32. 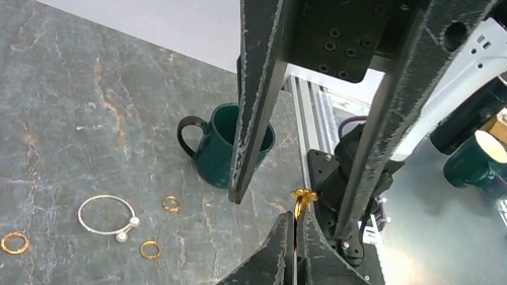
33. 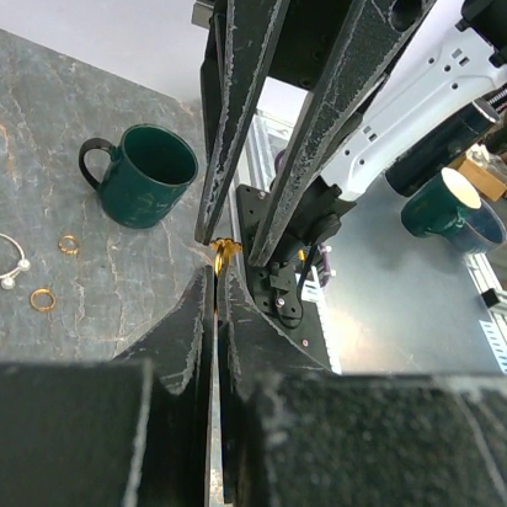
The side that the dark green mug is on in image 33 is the left.
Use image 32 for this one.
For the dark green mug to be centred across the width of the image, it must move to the left.
